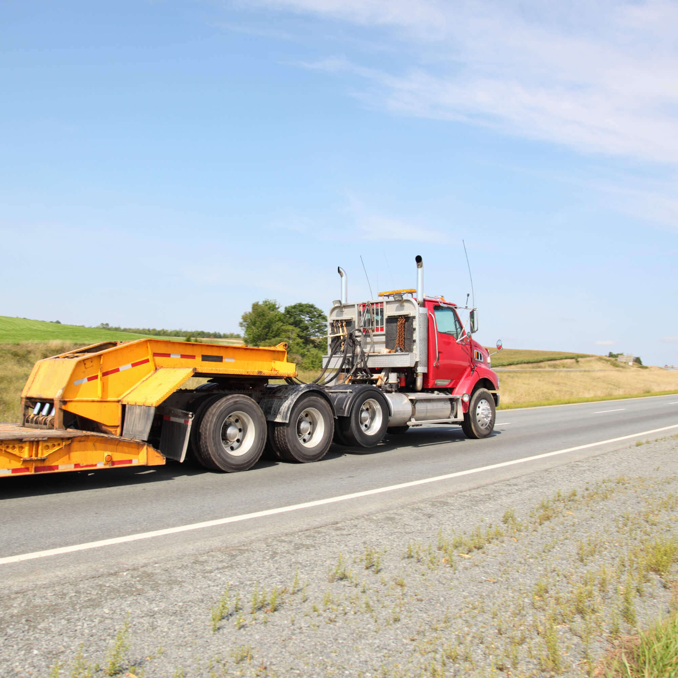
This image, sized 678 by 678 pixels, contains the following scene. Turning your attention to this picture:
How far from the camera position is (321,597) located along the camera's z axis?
4.02m

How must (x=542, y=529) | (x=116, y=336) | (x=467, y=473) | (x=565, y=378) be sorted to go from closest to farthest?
(x=542, y=529)
(x=467, y=473)
(x=116, y=336)
(x=565, y=378)

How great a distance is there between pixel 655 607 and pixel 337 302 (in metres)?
9.83

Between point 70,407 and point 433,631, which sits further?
point 70,407

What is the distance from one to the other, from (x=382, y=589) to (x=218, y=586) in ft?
3.59

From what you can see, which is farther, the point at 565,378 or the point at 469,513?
the point at 565,378

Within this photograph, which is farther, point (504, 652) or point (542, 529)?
point (542, 529)

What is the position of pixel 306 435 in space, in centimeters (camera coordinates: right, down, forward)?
(-51, 152, 983)

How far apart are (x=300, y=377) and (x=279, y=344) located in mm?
11907

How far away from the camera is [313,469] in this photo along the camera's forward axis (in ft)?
29.8

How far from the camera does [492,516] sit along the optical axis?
247 inches

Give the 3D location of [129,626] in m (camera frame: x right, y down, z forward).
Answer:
(-1.19, 1.63, 3.53)

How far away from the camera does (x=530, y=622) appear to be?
370 cm

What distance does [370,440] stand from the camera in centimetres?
1083

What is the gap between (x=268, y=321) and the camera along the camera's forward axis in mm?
63531

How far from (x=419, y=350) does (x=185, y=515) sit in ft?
22.6

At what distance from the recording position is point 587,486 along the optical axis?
782 cm

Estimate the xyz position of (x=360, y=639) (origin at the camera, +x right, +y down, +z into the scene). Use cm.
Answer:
(12, 166, 344)

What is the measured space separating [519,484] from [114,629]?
5.73m

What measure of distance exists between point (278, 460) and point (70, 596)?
5.92m

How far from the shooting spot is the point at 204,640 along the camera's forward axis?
11.1ft

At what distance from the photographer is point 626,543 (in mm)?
5371

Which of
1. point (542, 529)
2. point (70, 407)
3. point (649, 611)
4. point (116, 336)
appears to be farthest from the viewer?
point (116, 336)
